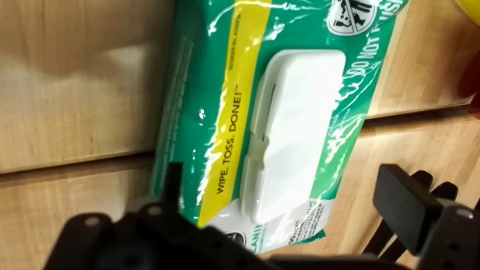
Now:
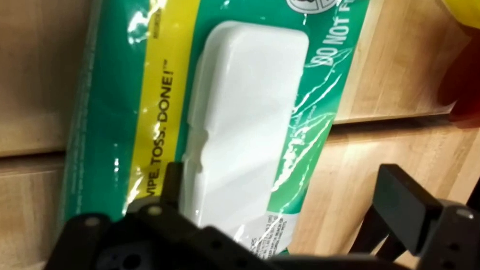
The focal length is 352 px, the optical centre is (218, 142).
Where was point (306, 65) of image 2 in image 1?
[343, 76]
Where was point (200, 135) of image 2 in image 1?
[261, 141]
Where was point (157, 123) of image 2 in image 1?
[228, 133]
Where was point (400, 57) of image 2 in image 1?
[422, 58]
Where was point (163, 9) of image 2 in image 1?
[236, 46]
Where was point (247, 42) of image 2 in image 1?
[299, 66]
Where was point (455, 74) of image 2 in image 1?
[474, 69]
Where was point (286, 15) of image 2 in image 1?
[328, 39]
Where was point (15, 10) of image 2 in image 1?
[114, 47]
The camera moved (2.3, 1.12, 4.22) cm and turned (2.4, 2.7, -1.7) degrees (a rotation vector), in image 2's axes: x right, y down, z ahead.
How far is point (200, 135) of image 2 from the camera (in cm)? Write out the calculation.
Same point in image 1: (261, 141)
Lens distortion: small
Corrected for the turn = (261, 141) rotated by (-2.4, -2.7, 1.7) degrees = (244, 157)
Shift in x = 244 - 200 = 44 px
Pixels from centre = 244 - 218 = 26 px
Depth = (focal length * move right - pixels from centre * move ahead) / shift = (352 * 2.3 - 26 * 4.22) / 44 = (809.6 - 109.72) / 44 = 699.88 / 44 = 15.9 cm
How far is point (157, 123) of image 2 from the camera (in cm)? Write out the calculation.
Same point in image 1: (228, 133)
Lens distortion: small
Corrected for the turn = (228, 133) rotated by (-2.4, -2.7, 1.7) degrees = (211, 148)
Shift in x = 211 - 157 = 54 px
Pixels from centre = 211 - 218 = -7 px
Depth = (focal length * move right - pixels from centre * move ahead) / shift = (352 * 2.3 - (-7) * 4.22) / 54 = (809.6 - (-29.54)) / 54 = 839.14 / 54 = 15.5 cm
